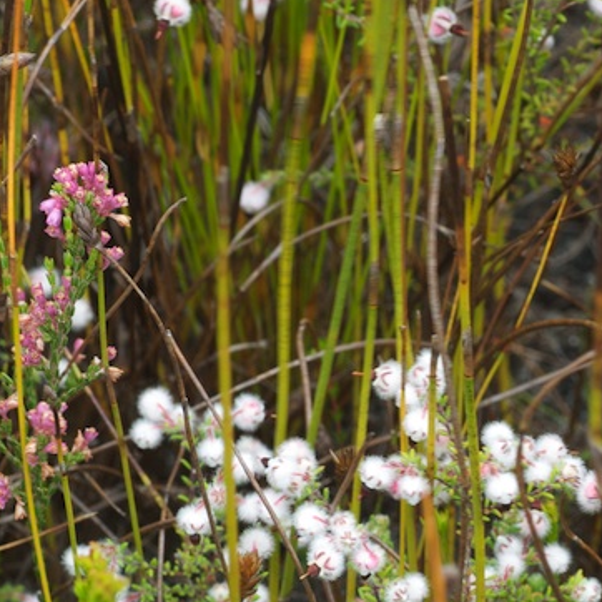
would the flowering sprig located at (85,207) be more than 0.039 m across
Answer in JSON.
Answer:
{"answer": false}
